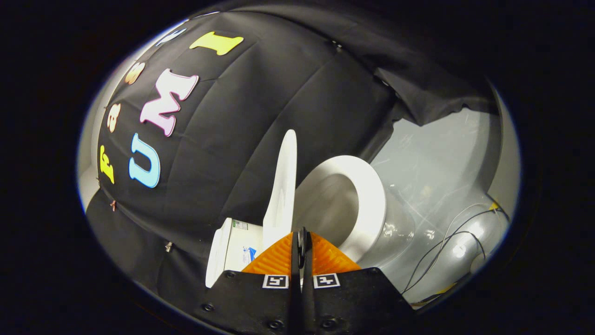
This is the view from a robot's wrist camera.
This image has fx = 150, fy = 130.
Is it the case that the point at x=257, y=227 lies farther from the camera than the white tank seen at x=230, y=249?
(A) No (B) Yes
(B)
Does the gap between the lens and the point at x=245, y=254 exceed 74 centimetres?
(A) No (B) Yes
(A)
